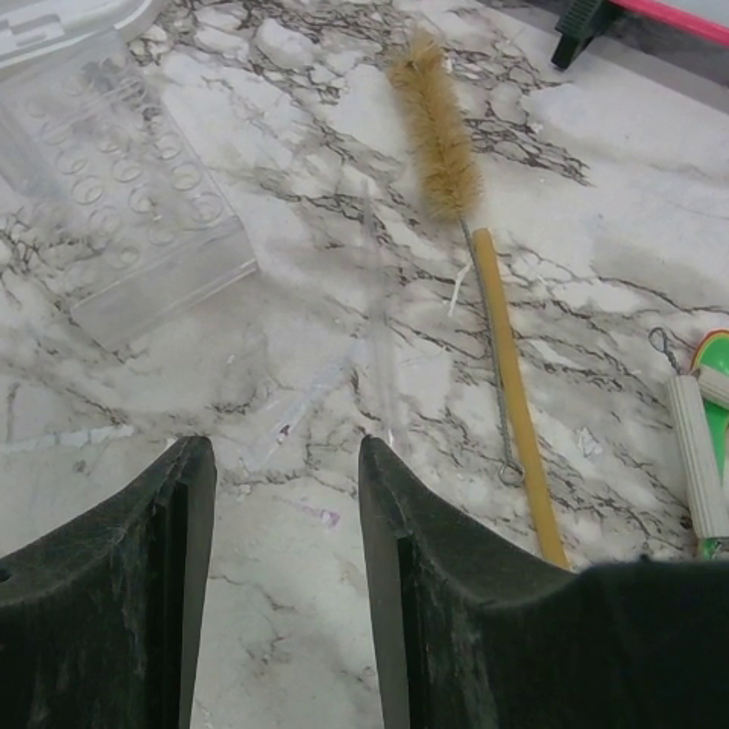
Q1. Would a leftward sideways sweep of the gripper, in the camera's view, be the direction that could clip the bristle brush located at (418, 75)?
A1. no

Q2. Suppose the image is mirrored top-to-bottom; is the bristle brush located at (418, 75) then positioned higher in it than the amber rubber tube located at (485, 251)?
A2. no

